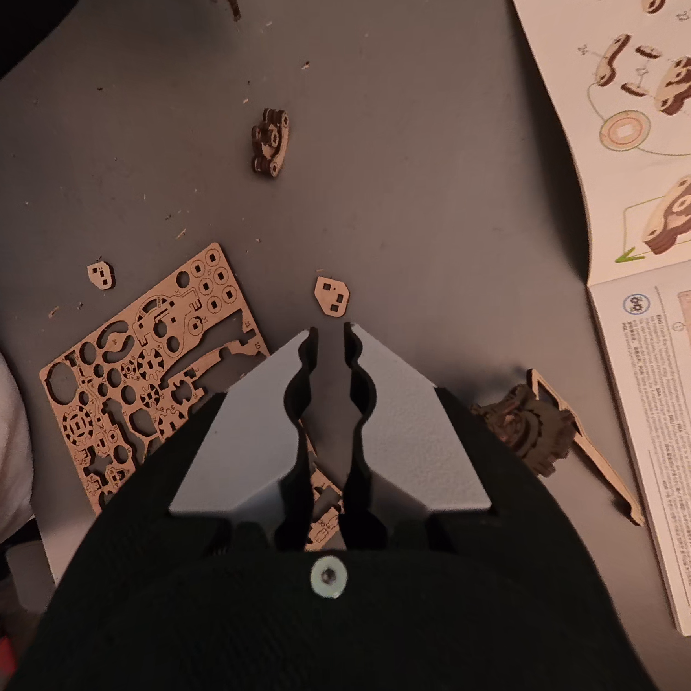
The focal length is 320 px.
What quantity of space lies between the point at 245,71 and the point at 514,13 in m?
0.134

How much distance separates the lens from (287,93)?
0.573 feet

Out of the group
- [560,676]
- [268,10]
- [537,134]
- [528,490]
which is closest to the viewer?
[560,676]

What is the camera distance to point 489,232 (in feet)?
0.500

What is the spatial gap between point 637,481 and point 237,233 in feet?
0.760

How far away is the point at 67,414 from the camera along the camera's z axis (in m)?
0.221

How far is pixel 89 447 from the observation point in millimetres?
217

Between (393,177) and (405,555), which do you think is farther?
(393,177)

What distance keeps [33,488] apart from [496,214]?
1.223ft

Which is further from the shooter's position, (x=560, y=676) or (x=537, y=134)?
(x=537, y=134)

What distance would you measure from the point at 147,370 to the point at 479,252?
20.6 cm

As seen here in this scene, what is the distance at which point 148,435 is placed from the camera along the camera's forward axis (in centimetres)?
20.6

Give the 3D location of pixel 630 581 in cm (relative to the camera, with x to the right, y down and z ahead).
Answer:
(12.6, 10.5, 14.2)

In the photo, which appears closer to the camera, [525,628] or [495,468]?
[525,628]

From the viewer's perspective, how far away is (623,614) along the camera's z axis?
14.3cm

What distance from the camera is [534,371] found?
0.463 ft

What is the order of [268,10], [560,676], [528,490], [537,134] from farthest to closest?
[268,10] → [537,134] → [528,490] → [560,676]

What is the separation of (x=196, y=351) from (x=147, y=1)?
0.213 meters

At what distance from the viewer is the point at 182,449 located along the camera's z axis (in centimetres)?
7.5

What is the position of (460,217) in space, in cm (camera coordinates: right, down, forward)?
(5.4, -6.1, 15.5)

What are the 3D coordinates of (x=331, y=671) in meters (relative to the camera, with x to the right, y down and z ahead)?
(-0.002, 0.042, 0.039)

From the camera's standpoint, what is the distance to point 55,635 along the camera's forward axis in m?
0.044

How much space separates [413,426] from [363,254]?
0.109m
